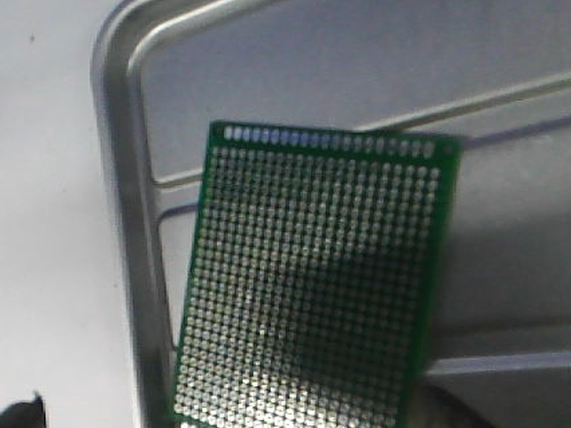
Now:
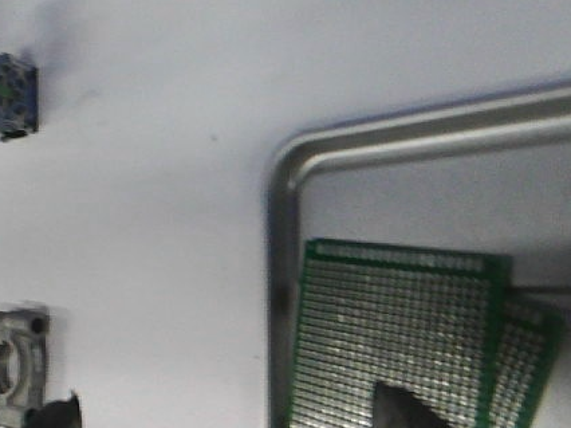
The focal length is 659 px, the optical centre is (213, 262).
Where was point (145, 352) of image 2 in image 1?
out of view
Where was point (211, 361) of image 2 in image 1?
[64, 306]
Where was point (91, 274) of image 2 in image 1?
out of view
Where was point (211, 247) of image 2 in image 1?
[46, 169]
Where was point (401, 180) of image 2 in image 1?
[255, 31]
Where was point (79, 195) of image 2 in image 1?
out of view
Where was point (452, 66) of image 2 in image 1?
out of view
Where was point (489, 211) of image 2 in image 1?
[360, 42]
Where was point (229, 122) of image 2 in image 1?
[48, 15]
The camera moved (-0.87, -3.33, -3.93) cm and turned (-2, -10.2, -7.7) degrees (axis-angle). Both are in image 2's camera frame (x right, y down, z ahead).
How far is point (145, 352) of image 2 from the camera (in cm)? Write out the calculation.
Match in image 1: out of view, so can't triangulate
Depth ≈ 26.0 cm
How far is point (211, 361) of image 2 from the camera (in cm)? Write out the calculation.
Match in image 1: (64, 306)
Lens distortion: small
Without the rotation = (64, 306) rotated by (2, 10.2, 7.7) degrees = (181, 270)
Shift in y = 270 − 361 = -91 px
Pixels from centre = 270 − 262 = 8 px
Depth = (focal length × move down − pixels from centre × move ahead) ÷ shift = (659 × (-3.33) − 8 × (-3.93)) ÷ (-91) = (-2194.47 − (-31.44)) ÷ (-91) = -2163.03 ÷ (-91) = 23.8 cm
